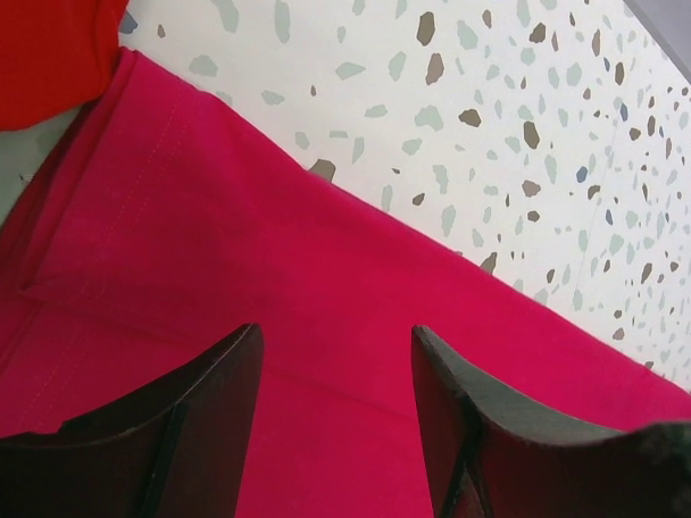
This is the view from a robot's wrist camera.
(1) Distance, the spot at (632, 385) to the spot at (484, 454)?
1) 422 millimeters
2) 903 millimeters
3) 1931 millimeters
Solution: 1
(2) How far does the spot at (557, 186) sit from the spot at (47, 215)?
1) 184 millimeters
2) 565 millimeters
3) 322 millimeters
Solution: 3
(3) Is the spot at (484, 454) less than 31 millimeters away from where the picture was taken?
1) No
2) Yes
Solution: 1
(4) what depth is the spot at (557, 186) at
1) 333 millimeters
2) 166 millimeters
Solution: 1
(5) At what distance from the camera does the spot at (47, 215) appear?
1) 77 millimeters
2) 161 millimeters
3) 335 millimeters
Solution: 2
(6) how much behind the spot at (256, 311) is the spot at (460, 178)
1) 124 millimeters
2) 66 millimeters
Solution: 2
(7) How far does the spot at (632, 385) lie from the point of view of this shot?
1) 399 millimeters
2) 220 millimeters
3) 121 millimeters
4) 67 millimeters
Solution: 1
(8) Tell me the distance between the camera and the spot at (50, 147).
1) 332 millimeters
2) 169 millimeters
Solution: 2
